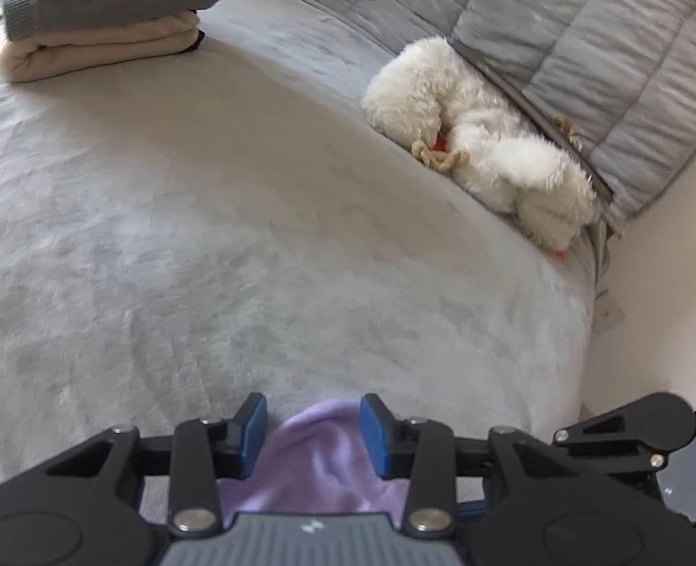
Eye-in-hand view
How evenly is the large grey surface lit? It is lit softly but unevenly, with some parts brighter and others in shadow.
i need the depth for the grey quilted cushion at 586,36
Measure in inches. 16.5 in
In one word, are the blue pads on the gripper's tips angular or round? Angular
how far is it the spot at 225,307 to the grey quilted cushion at 586,36
Measure in inches. 23.4 in
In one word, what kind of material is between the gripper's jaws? Fabric
How far back from the lens is the spot at 478,143? Measure in inches. 14.7 in
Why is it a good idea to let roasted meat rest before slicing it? Resting helps the meat keep more of its juices when it is cut.
which of the spot at 81,169 and the spot at 515,323 does the camera see from farther away the spot at 515,323
